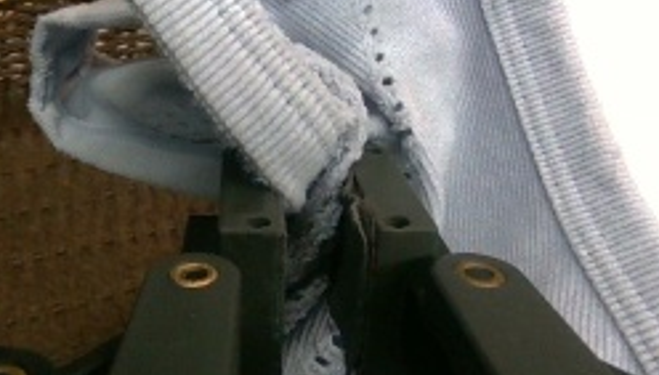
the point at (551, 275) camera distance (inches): 5.2
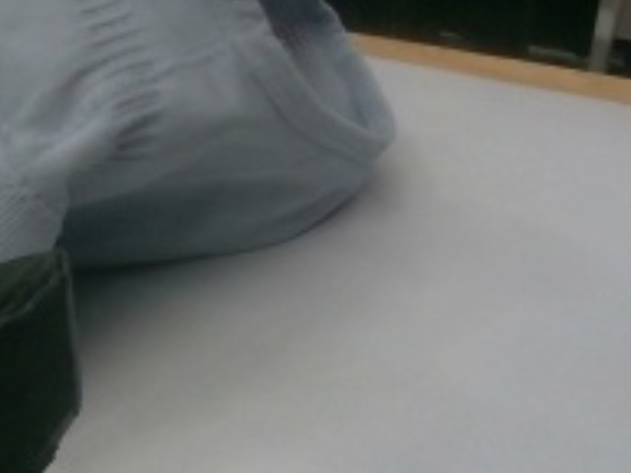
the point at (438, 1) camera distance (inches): 69.0
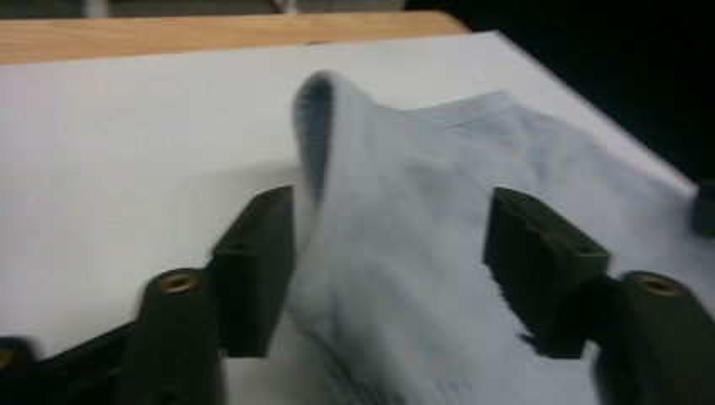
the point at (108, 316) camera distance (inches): 6.5
